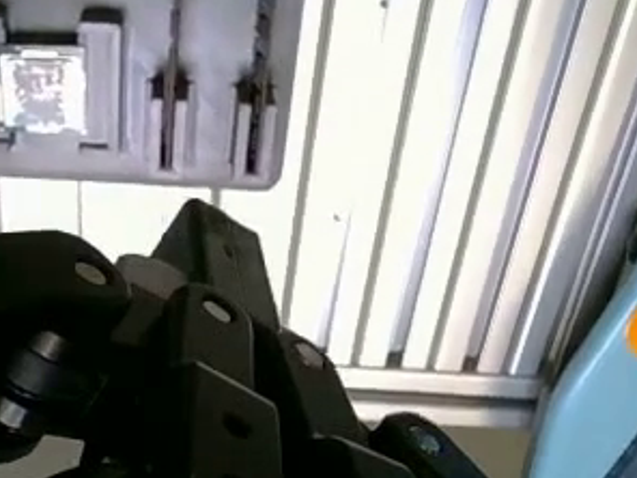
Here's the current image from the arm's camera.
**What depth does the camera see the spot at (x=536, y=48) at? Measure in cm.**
Approximately 37.8cm.

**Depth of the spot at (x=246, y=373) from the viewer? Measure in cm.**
Around 10.6cm.

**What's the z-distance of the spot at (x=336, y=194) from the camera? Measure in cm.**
Depth: 40.0cm.

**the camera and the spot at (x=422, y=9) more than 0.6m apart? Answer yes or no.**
No.

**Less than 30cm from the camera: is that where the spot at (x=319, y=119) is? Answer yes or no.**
No.

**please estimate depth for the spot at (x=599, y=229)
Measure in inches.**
It's roughly 16.7in from the lens.

